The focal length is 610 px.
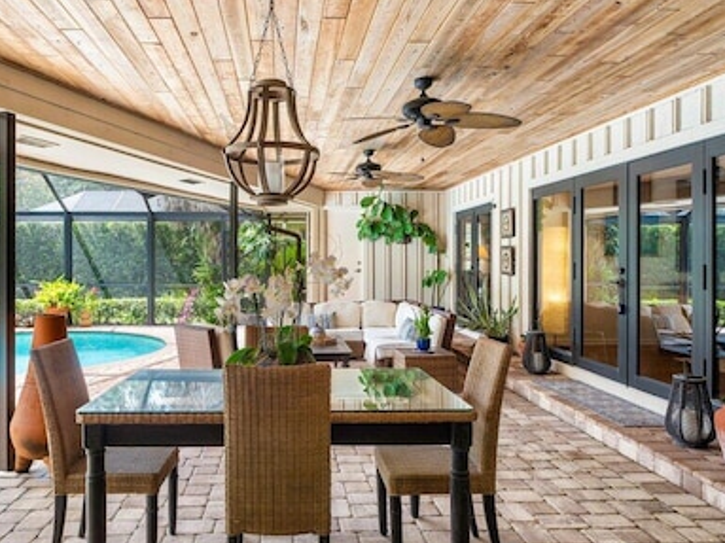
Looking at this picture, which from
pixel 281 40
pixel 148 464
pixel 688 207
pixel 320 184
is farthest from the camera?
pixel 320 184

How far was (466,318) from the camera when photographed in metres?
8.81

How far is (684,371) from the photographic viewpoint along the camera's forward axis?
5.00 metres

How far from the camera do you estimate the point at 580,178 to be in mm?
6339

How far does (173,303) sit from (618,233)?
872cm

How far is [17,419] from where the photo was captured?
351 centimetres

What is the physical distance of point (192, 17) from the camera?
2944 millimetres

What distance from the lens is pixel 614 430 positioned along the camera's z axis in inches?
187

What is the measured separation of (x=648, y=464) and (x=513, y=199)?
4072 mm

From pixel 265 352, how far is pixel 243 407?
1.40 feet

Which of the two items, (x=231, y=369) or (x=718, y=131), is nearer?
(x=231, y=369)

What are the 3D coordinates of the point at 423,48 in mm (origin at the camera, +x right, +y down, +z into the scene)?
(329, -1273, 3551)

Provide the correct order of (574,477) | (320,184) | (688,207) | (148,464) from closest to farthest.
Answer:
1. (148,464)
2. (574,477)
3. (688,207)
4. (320,184)

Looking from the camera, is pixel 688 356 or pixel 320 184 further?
pixel 320 184

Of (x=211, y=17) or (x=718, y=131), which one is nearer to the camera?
(x=211, y=17)

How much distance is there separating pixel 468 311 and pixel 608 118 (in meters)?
3.49

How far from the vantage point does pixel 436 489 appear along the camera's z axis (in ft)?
8.84

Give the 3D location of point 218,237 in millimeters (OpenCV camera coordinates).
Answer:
(-2957, -698, 12202)

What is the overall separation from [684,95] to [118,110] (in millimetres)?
4265

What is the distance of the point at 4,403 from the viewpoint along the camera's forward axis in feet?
12.4

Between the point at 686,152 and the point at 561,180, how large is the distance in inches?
73.2

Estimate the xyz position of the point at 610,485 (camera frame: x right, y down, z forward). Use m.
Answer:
(1.50, 1.32, 4.01)

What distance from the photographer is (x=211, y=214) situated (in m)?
12.0
